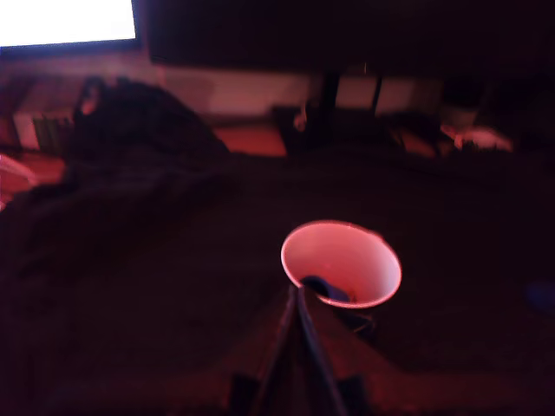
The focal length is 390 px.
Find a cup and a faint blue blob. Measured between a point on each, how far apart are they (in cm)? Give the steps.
Cup: pixel (382, 250), depth ≈ 28.5 cm
Faint blue blob: pixel (538, 297), depth ≈ 36.0 cm
Difference across the image ≈ 17.0 cm
Depth difference = 36.0 - 28.5 = 7.5 cm
Distance = √(difference across the image² + depth difference²) = √(17.0² + 7.5²) = 18.6 cm
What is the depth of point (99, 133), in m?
0.509
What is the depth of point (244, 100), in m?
0.665
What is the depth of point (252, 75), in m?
0.644
